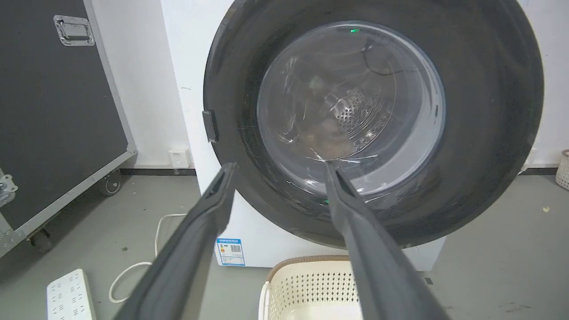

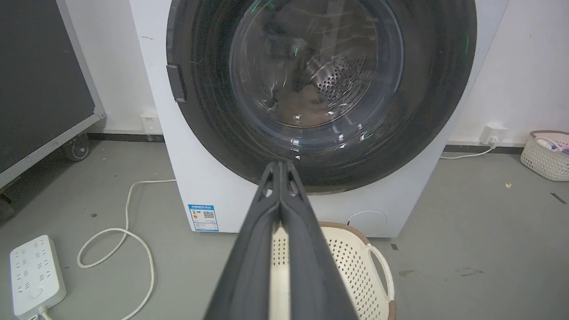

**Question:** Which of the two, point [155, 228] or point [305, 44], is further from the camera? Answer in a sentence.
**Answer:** I'd go with point [155, 228].

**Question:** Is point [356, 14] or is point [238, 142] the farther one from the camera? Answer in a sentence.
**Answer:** It's point [238, 142].

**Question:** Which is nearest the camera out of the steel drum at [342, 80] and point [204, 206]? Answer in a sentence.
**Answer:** The steel drum at [342, 80] is closer to the camera.

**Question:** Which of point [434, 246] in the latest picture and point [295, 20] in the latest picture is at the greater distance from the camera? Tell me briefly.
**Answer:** Point [434, 246] in the latest picture, by depth.

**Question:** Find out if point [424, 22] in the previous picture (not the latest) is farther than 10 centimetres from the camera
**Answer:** Yes.

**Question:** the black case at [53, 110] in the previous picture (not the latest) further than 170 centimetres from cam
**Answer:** No.

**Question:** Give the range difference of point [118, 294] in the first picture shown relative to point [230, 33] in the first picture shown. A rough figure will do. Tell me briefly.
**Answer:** About 25 centimetres further away.

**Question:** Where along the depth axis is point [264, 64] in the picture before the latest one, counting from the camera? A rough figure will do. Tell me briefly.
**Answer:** Somewhere near 39 centimetres.

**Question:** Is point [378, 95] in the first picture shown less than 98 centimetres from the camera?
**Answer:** Yes.

